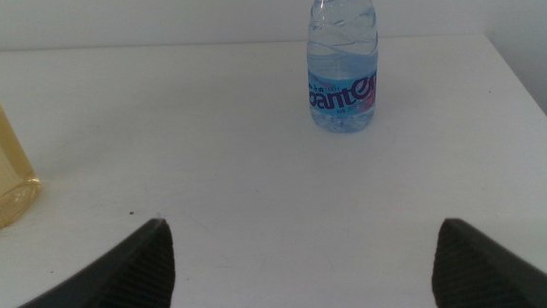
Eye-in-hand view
How far back from the lens is the yellow tea bottle @ (7,179) in centimetres? Roughly is fine. Around 34 centimeters
Sideways move to line up with the yellow tea bottle @ (7,179), please. [centimetres] Roughly is fine. 22 centimeters left
